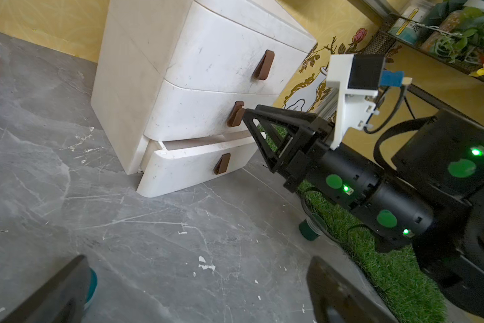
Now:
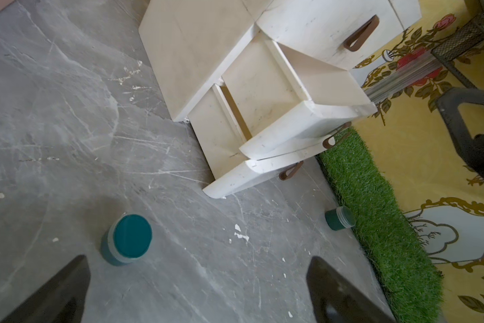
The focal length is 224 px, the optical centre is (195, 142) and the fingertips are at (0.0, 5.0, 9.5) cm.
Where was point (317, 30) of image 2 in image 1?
[219, 72]
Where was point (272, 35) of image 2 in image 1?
[180, 85]
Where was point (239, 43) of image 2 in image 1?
[158, 96]
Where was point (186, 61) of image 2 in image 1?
[126, 119]
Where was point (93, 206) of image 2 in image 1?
[42, 268]
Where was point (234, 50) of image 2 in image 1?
[156, 103]
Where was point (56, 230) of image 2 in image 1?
[2, 300]
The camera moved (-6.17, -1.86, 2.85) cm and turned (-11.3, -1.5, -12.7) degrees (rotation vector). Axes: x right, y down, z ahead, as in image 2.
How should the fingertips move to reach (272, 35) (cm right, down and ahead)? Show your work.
Same point in image 1: (180, 85)
Lens distortion: small
With the camera's turn undone = (180, 85) rotated by (11.3, 1.5, 12.7) degrees = (204, 34)
Parallax in x = 204 − 272 = -68 px
Pixels from centre = 204 − 195 = 9 px
Depth = (focal length × move right − pixels from centre × move ahead) / parallax = (224 × (-6.17) − 9 × 2.85) / (-68) = (-1382.08 − 25.65) / (-68) = -1407.73 / (-68) = 20.7 cm
Right of the camera ≈ 7.1 cm
Down from the camera ≈ -9.2 cm
Offset = (right, down, depth) − fingertips = (7.1, -9.2, 20.7) − (0.0, 5.0, 9.5) = (7.1, -14.2, 11.2) cm
Between the fingers? no
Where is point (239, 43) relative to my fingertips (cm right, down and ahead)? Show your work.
Same point in image 1: (158, 96)
Lens distortion: small
With the camera's turn undone = (158, 96) rotated by (11.3, 1.5, 12.7) degrees = (178, 41)
Parallax in x = 178 − 239 = -61 px
Pixels from centre = 178 − 195 = -17 px
Depth = (focal length × move right − pixels from centre × move ahead) / parallax = (224 × (-6.17) − (-17) × 2.85) / (-61) = (-1382.08 − (-48.45)) / (-61) = -1333.63 / (-61) = 21.9 cm
Right of the camera ≈ 4.3 cm
Down from the camera ≈ -9.0 cm
Offset = (right, down, depth) − fingertips = (4.3, -9.0, 21.9) − (0.0, 5.0, 9.5) = (4.3, -14.0, 12.4) cm
Between the fingers? no
